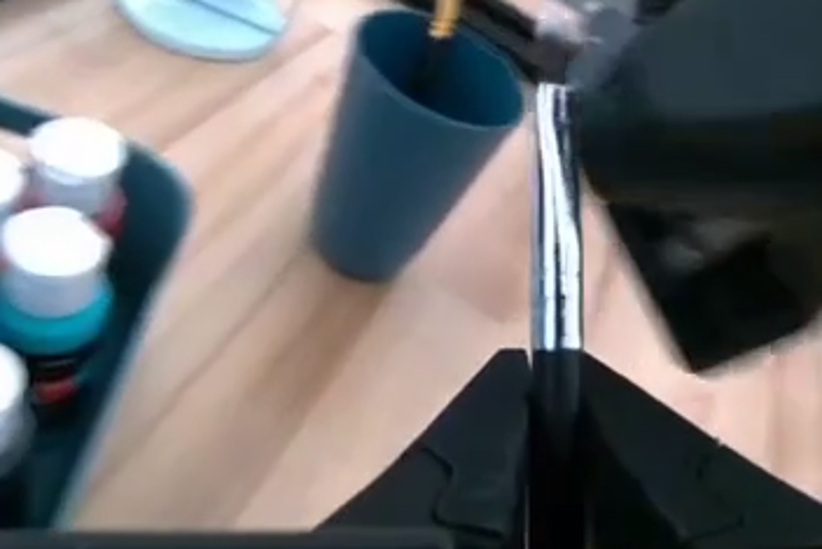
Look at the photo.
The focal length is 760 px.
- If the robot turns its camera a little to the left, does the thin brush located at 547,232 move toward the middle of the view?
- no
- Suppose a depth-based mist overlay is applied to the picture. Which of the dark blue cup located at 402,141 or the thin brush located at 547,232 would be hidden more by the mist?
- the dark blue cup
- If a fog effect that thickens with distance were added to this image, which of the thin brush located at 547,232 or the dark blue cup located at 402,141 would look more washed out?
- the dark blue cup
- If the dark blue cup located at 402,141 were nudged slightly to the left in the image, would the gap between it and the thin brush located at 547,232 in the photo shrink?
- no
